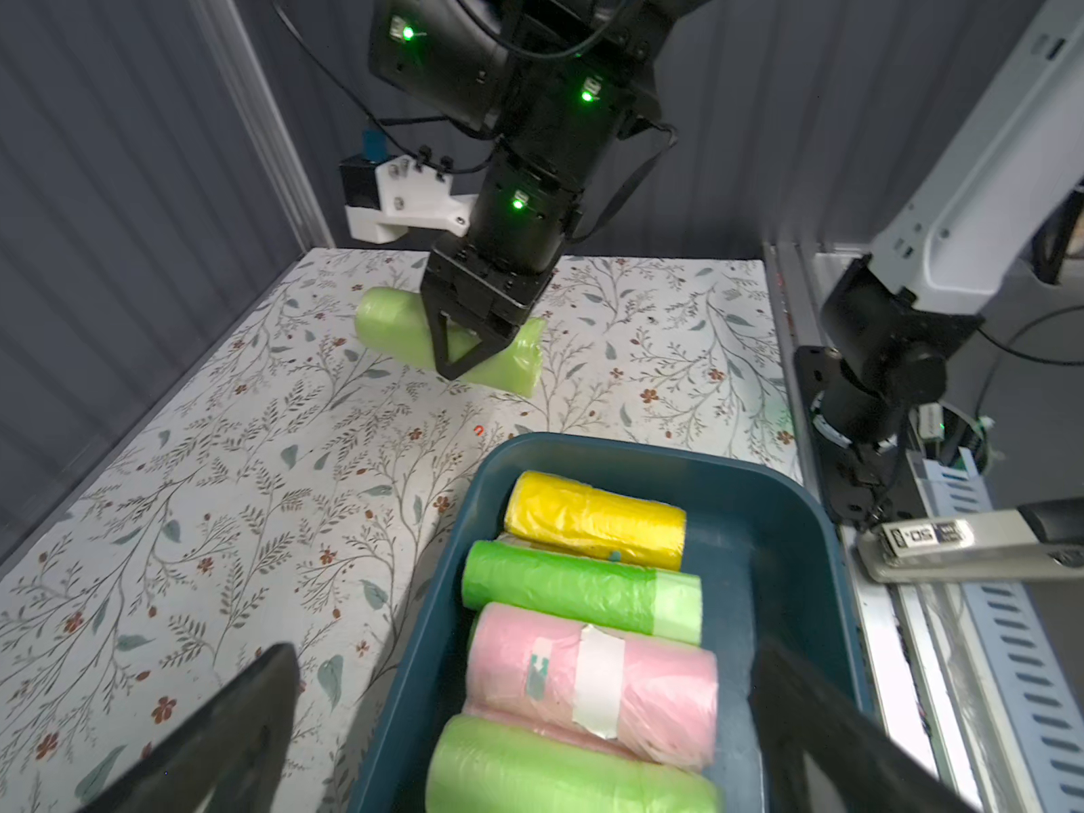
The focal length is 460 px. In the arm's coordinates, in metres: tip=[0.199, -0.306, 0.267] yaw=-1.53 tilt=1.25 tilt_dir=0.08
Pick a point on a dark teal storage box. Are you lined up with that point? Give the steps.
Dark teal storage box: at (770, 477)
Where the gripper would land if it went straight down: (567, 784)
Offset right in the image ~ 0.156 m
Offset up in the image ~ 0.161 m
Image right, in the arm's axes = (cos(yaw), sin(yaw)) = (cos(-1.53), sin(-1.53)) = (0.041, -0.999)
Image up, in the arm's axes = (-sin(yaw), cos(yaw)) = (0.999, 0.041)
Move = offset right * image right + offset up * image up = 0.156 * (0.041, -0.999) + 0.161 * (0.999, 0.041) = (0.167, -0.149) m
New position = tip + move = (0.199, -0.306) + (0.167, -0.149) = (0.366, -0.455) m
Distance to move = sqrt(0.167**2 + (-0.149)**2) = 0.224 m
Lined up (within 0.02 m)? 0.224 >= 0.02, so no
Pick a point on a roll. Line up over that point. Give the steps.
Roll: at (388, 320)
Where the gripper would land if it went straight down: (567, 784)
Offset right in the image ~ -0.106 m
Offset up in the image ~ 0.244 m
Image right, in the arm's axes = (cos(yaw), sin(yaw)) = (cos(-1.53), sin(-1.53)) = (0.041, -0.999)
Image up, in the arm's axes = (-sin(yaw), cos(yaw)) = (0.999, 0.041)
Move = offset right * image right + offset up * image up = -0.106 * (0.041, -0.999) + 0.244 * (0.999, 0.041) = (0.239, 0.116) m
New position = tip + move = (0.199, -0.306) + (0.239, 0.116) = (0.438, -0.190) m
Distance to move = sqrt(0.239**2 + 0.116**2) = 0.266 m
Already lined up (within 0.02 m)? 0.266 >= 0.02, so no
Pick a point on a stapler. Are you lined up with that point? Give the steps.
Stapler: at (996, 543)
Where the gripper would land if it went straight down: (567, 784)
Offset right in the image ~ 0.290 m
Offset up in the image ~ 0.117 m
Image right, in the arm's axes = (cos(yaw), sin(yaw)) = (cos(-1.53), sin(-1.53)) = (0.041, -0.999)
Image up, in the arm's axes = (-sin(yaw), cos(yaw)) = (0.999, 0.041)
Move = offset right * image right + offset up * image up = 0.290 * (0.041, -0.999) + 0.117 * (0.999, 0.041) = (0.129, -0.285) m
New position = tip + move = (0.199, -0.306) + (0.129, -0.285) = (0.328, -0.591) m
Distance to move = sqrt(0.129**2 + (-0.285)**2) = 0.313 m
Lined up (within 0.02 m)? 0.313 >= 0.02, so no
